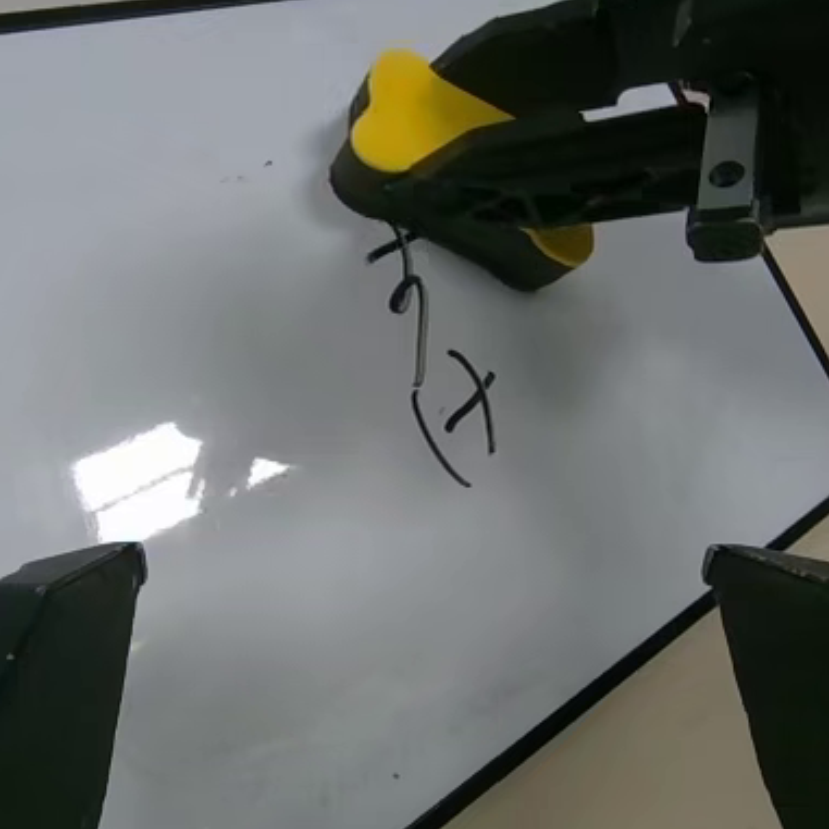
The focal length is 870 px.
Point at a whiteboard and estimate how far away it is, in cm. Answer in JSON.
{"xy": [99, 299], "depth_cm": 16.8}
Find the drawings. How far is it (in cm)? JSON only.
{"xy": [477, 392], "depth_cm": 20.3}
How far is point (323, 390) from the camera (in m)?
0.185
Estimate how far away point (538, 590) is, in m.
0.197
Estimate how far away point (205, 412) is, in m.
0.172
